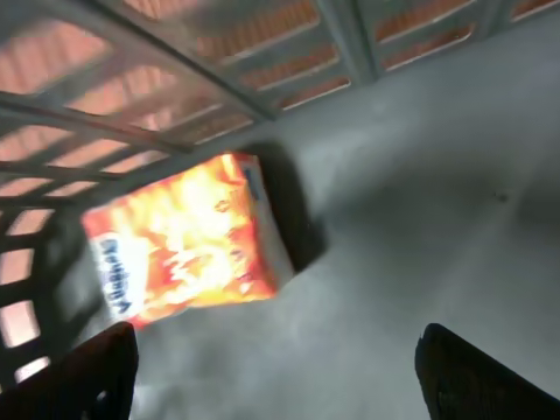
Measure the width of the glossy orange packet from the image. Answer: 4.8 centimetres.
What is the true length of the glossy orange packet, not its size in pixels? Answer: 7.5 centimetres.
